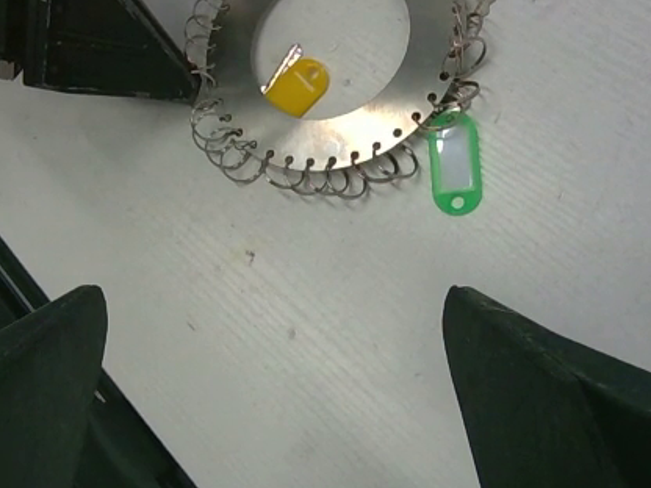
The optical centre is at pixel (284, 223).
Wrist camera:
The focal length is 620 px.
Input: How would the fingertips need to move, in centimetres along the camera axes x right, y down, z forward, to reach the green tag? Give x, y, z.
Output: (8.2, -4.3, 13.5)
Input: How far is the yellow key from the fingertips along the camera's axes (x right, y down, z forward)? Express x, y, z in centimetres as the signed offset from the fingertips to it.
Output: (0.9, -8.7, 17.0)
